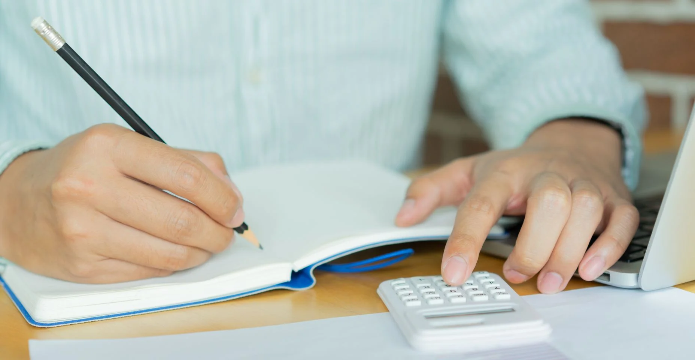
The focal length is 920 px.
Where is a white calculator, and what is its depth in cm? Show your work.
Location: (461, 313)
Edges: (384, 302), (549, 326)
Size in pixels = sqrt((549 - 384)**2 + (326 - 302)**2) = 167 px
Actual size ~ 8.0 cm
Depth = focal length * actual size / size in pixels = 920 * 8.0 / 167 = 44.1 cm
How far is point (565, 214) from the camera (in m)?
0.486
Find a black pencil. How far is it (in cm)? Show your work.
Location: (108, 94)
Edges: (33, 21), (260, 248)
Size in pixels = sqrt((260 - 33)**2 + (248 - 21)**2) = 321 px
Actual size ~ 17.0 cm
Depth = focal length * actual size / size in pixels = 920 * 17.0 / 321 = 48.7 cm
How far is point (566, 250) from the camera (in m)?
0.480
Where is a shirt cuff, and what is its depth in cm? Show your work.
Location: (603, 116)
Edges: (529, 115), (642, 151)
Size in pixels = sqrt((642 - 529)**2 + (151 - 115)**2) = 119 px
Actual size ~ 8.5 cm
Depth = focal length * actual size / size in pixels = 920 * 8.5 / 119 = 65.7 cm
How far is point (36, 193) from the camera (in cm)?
48.9
